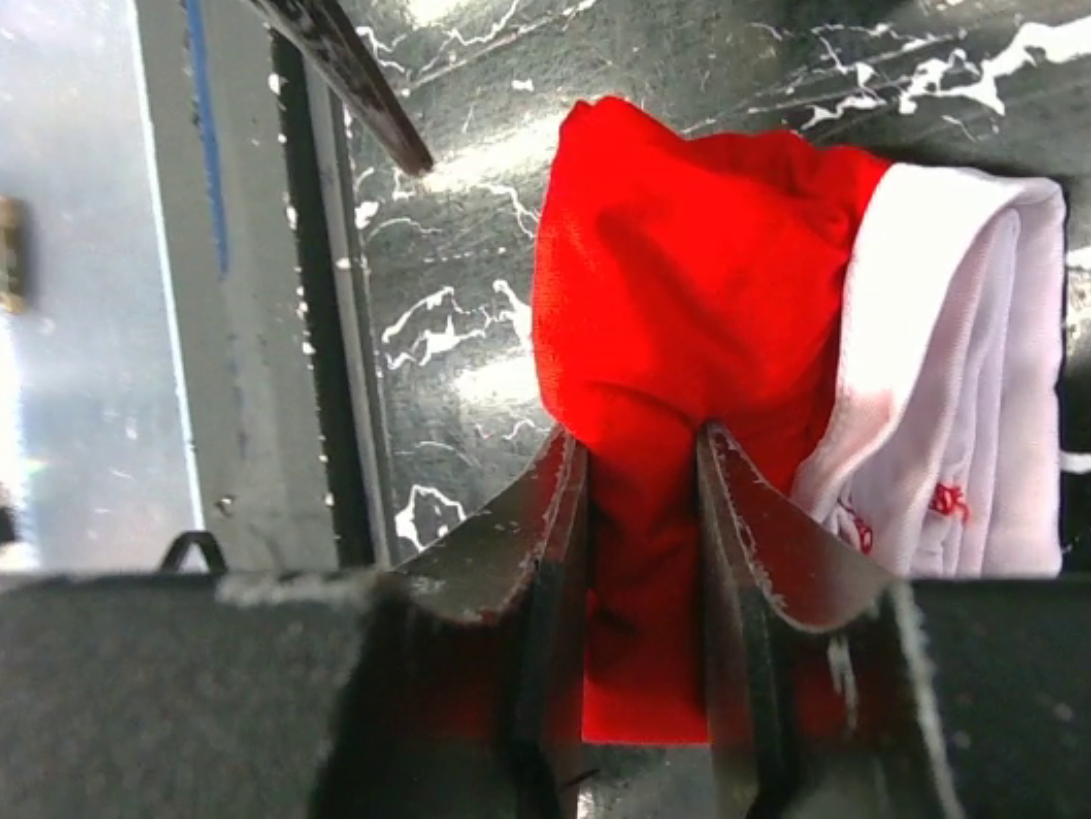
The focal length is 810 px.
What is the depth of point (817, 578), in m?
0.076
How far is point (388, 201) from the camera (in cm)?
25.9
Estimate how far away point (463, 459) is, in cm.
24.6
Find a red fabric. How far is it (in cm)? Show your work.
Location: (687, 256)
Opposite edges: (586, 737), (727, 134)
Apparent size = √((727 - 586)² + (737 - 134)²) = 619 px
Real size ≈ 10.1 cm
Distance from the camera = focal length × real size / apparent size = 810 × 10.1 / 619 = 13.2 cm
